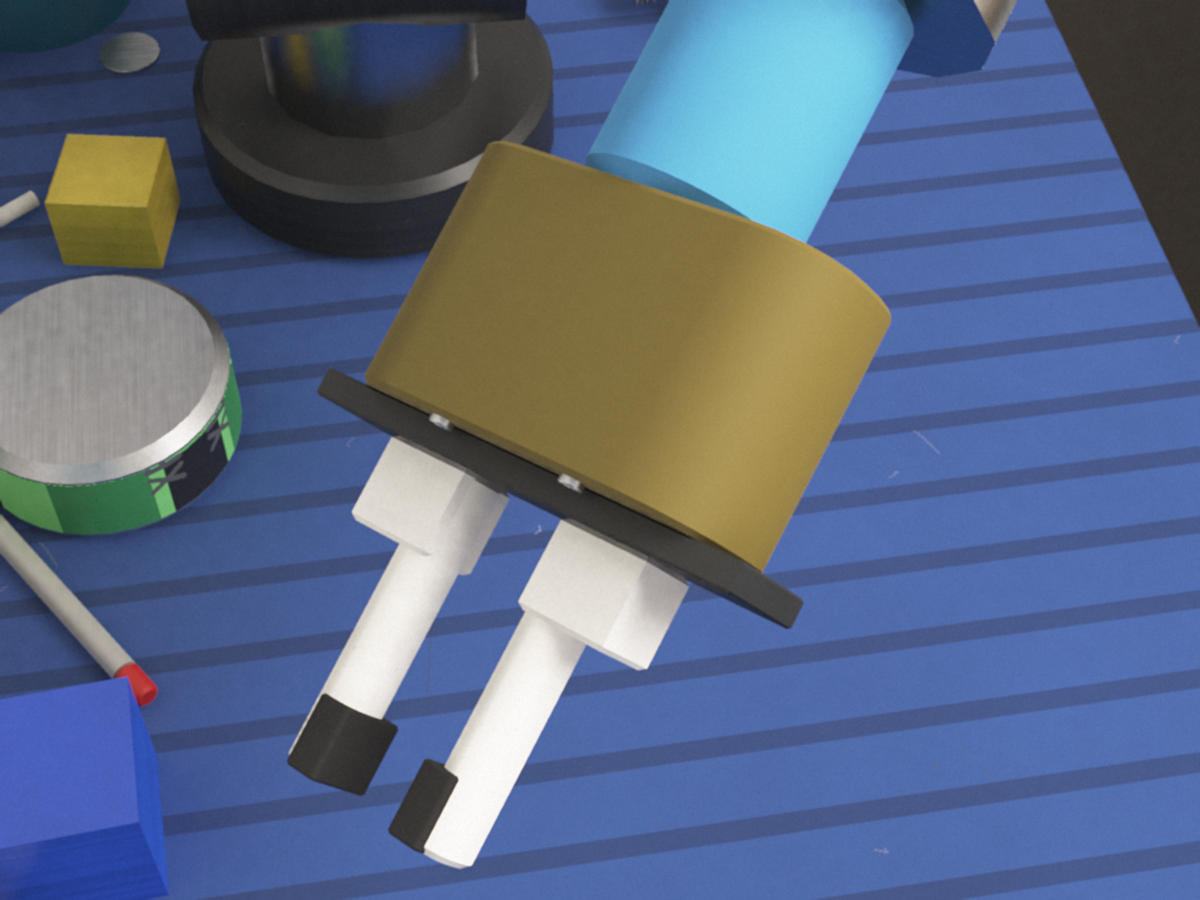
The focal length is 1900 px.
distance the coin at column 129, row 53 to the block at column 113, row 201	115 millimeters.
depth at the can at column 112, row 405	580 millimeters.
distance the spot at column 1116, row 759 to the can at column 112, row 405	317 millimeters.
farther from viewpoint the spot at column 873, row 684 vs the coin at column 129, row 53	The coin at column 129, row 53.
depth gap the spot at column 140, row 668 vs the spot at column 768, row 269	239 millimeters.
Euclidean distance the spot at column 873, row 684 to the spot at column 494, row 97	249 millimeters.
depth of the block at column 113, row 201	638 millimeters.
